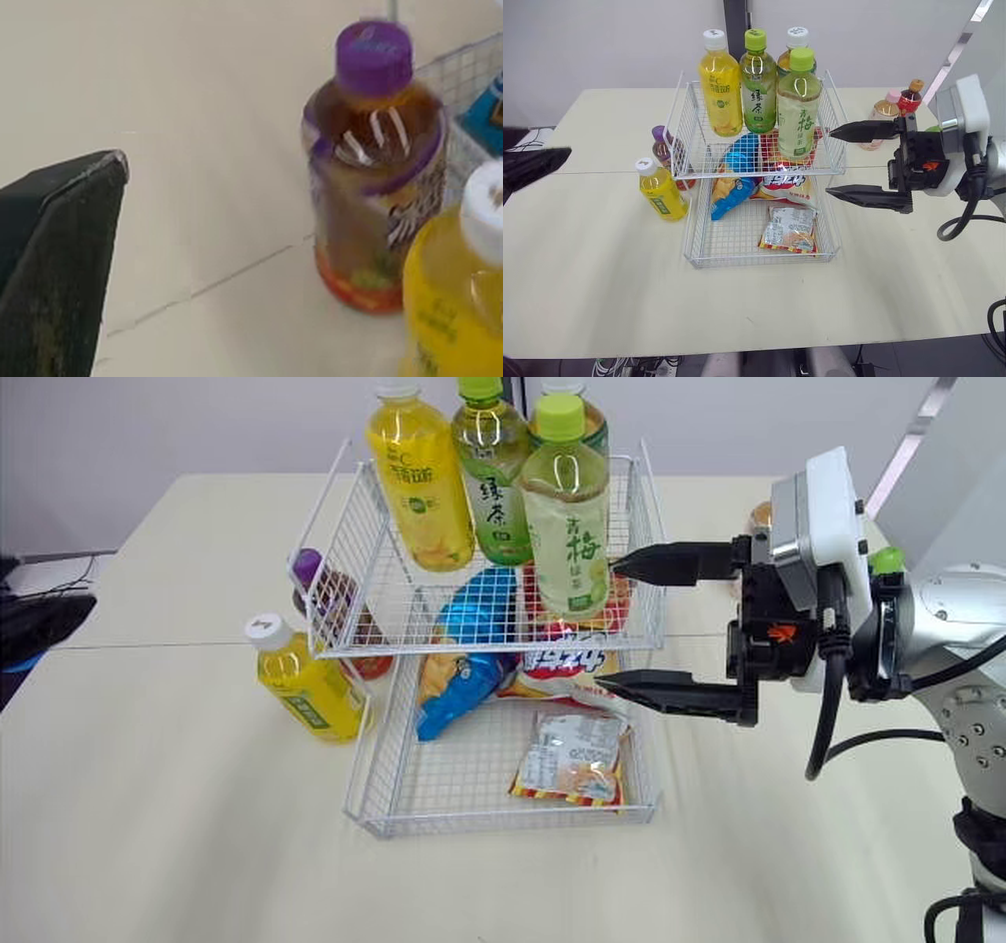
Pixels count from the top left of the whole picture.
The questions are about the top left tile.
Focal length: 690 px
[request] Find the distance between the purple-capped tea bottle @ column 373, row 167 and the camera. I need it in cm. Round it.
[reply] 28
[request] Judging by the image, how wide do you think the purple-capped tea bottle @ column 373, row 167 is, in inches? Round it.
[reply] 2
